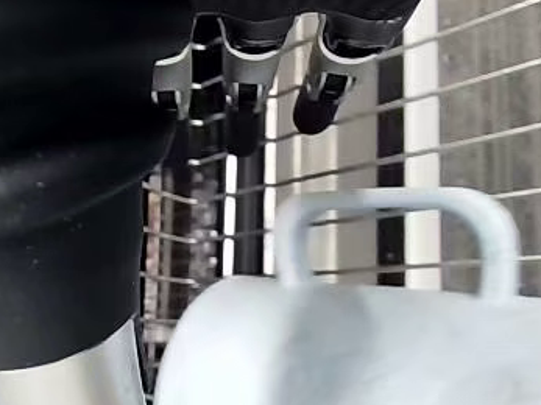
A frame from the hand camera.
[request] Of point x=133, y=201 and point x=350, y=67, which one is farther from the camera? Reply in plain English.
[reply] Point x=350, y=67 is further away.
[request] How distant is point x=229, y=0 from point x=350, y=67? Roughly is fine. Reply in plain English.
[reply] Around 77 mm.
[request] Distance of point x=102, y=329 relative to point x=123, y=245? Roughly is fine. Reply in plain English.
[reply] Somewhere around 12 mm.
[request] Which one is closer up, point x=229, y=0 or point x=123, y=245? Reply in plain English.
[reply] Going with point x=123, y=245.
